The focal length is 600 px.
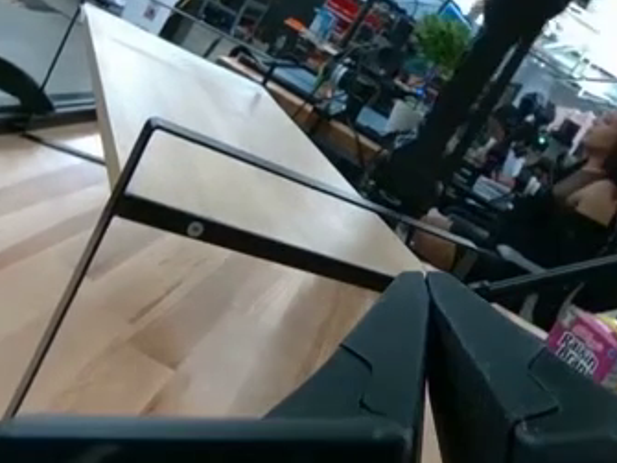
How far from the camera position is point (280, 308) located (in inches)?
22.35

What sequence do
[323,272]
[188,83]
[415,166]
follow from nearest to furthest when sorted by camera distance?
[323,272] < [188,83] < [415,166]

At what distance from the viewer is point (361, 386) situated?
65 millimetres

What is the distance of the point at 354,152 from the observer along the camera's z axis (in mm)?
1770

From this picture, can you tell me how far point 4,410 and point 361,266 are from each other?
0.196m

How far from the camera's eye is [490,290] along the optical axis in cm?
75.3

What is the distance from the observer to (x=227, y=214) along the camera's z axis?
291mm

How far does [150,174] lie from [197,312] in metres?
0.228

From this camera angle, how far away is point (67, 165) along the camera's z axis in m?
0.607

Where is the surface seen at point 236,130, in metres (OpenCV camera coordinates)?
(-0.051, -0.074, 0.440)

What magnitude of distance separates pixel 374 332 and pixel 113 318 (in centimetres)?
38.7

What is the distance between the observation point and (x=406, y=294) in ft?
0.305

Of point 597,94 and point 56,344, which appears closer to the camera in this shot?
point 56,344

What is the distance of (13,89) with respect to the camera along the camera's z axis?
62.7 cm

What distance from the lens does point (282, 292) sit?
60.1 cm

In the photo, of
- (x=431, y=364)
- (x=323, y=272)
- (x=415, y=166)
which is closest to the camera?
(x=431, y=364)

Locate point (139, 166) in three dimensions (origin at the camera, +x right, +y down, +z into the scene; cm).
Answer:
(-7.7, -3.0, 28.4)

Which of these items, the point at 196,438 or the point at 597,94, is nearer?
the point at 196,438

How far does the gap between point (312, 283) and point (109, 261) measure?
229 mm

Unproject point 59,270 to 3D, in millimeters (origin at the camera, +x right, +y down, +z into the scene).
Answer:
(-177, 27, 452)

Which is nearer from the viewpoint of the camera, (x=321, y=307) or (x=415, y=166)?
(x=321, y=307)

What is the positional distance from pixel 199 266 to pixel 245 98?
16.2 cm

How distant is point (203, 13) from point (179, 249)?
14.398ft
